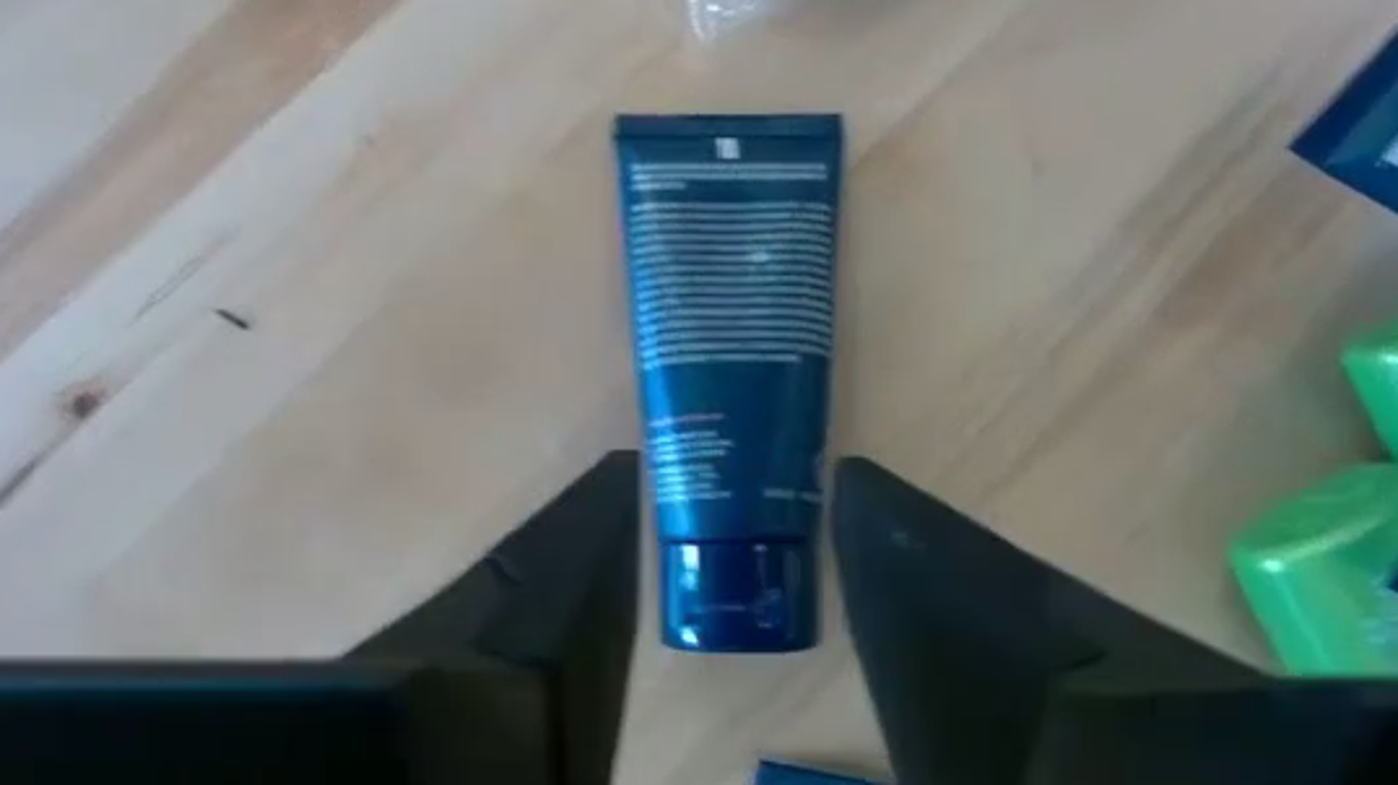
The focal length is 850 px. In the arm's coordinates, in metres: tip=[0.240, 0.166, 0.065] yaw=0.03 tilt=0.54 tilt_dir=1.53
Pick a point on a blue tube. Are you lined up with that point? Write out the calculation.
Blue tube: pixel (728, 367)
Spot straight below the gripper: (718, 510)
Gap right in the image ≈ 0.003 m
Gap up in the image ≈ 0.024 m
Image right, in the arm's axes = (cos(yaw), sin(yaw)) = (cos(0.03), sin(0.03)) = (1.000, 0.030)
Image up, in the arm's axes = (-sin(yaw), cos(yaw)) = (-0.030, 1.000)
Move = gap right × image right + gap up × image up = 0.003 × (1.000, 0.030) + 0.024 × (-0.030, 1.000) = (0.002, 0.024) m
Target = tip + move = (0.240, 0.166) + (0.002, 0.024) = (0.242, 0.190) m
Length of the move = √(0.002² + 0.024²) = 0.024 m
Lined up (within 0.02 m)? 0.024 ≥ 0.02, so no
